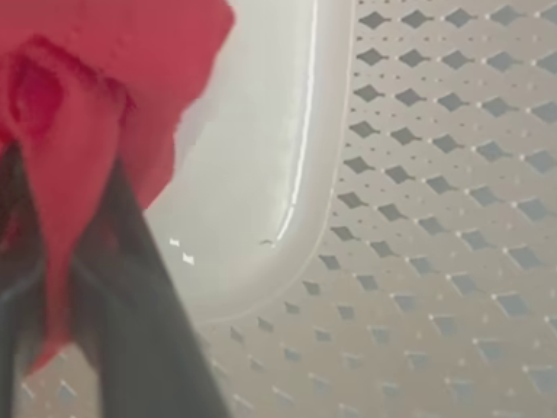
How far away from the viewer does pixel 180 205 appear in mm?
273

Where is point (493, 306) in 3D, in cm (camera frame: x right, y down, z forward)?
(5.6, 2.6, 22.4)

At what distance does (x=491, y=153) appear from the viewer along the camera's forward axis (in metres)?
0.231

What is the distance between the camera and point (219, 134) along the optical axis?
273mm

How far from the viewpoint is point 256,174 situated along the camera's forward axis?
0.283 meters

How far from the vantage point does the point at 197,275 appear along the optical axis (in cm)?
27.9

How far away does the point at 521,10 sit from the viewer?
220 mm

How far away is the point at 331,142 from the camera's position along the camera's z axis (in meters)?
0.283

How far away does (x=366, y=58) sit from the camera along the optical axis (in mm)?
269

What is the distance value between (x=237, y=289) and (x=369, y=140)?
73 mm

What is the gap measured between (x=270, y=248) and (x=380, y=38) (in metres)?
0.087

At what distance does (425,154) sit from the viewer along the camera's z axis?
252mm

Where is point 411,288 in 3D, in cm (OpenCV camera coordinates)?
(3.9, 2.4, 24.7)

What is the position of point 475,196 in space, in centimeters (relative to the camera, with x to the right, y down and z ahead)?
(5.5, -0.4, 23.5)

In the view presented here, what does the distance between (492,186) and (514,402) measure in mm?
59
